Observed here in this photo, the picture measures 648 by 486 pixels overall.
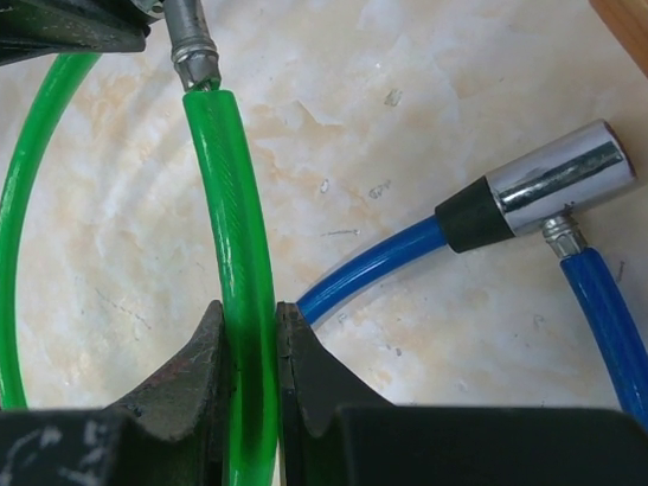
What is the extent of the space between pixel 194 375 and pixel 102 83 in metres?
0.26

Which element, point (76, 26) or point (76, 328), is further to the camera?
point (76, 328)

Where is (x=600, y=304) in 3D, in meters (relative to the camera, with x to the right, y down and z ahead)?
(0.089, 0.020, 0.174)

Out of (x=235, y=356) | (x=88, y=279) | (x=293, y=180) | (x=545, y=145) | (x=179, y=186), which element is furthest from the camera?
(x=88, y=279)

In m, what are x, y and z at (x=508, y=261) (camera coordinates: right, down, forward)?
(0.068, 0.007, 0.198)

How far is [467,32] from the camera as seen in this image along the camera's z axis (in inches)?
7.99

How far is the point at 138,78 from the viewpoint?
11.00 inches

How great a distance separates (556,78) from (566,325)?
88mm

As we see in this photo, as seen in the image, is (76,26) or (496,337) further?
(496,337)

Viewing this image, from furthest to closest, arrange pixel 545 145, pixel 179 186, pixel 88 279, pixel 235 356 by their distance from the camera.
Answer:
pixel 88 279, pixel 179 186, pixel 545 145, pixel 235 356

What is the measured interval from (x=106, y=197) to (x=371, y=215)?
0.543 ft

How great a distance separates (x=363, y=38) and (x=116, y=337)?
8.30 inches

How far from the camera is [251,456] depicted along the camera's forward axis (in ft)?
0.39

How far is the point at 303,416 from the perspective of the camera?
6.9cm

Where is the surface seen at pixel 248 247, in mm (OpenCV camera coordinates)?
(-18, 1, 117)

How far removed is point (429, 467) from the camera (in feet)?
0.11

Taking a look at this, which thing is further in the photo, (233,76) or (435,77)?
(233,76)

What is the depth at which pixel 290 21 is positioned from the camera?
236 mm

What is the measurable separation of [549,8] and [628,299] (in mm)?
106

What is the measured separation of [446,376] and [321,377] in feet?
0.44

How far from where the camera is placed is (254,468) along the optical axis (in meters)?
0.12

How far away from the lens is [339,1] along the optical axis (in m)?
0.23

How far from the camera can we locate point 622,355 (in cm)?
17.2
